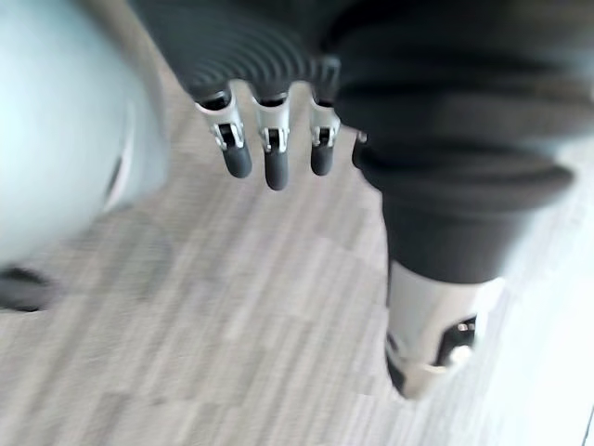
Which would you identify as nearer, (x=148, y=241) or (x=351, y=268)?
(x=148, y=241)

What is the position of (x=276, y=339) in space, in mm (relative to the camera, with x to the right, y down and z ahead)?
(-83, 307, 785)

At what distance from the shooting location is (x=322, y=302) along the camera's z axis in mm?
863

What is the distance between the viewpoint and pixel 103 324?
1.826 feet

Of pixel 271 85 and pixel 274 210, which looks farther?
pixel 274 210

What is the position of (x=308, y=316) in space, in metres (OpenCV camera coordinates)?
(0.009, 0.258, 0.838)

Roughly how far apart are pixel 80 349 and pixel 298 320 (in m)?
0.500

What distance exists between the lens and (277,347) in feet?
2.588

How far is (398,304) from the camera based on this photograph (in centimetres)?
6.8

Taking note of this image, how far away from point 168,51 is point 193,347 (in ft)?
2.346

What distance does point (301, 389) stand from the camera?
840mm

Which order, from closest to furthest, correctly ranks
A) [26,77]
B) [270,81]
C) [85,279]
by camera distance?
1. [270,81]
2. [26,77]
3. [85,279]

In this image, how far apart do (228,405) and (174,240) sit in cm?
44.8

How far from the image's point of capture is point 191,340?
2.153ft

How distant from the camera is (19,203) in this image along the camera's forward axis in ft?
0.403

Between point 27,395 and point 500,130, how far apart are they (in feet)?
2.519

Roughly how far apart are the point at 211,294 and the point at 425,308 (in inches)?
26.68

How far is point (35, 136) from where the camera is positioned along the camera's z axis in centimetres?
11.8

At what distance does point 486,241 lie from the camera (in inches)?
2.00

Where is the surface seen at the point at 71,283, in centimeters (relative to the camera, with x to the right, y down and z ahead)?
(-43.5, 10.1, 52.4)

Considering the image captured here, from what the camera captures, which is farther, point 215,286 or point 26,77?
point 215,286

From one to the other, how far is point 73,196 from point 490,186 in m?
0.180

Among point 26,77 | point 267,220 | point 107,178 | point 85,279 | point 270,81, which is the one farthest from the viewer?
point 267,220
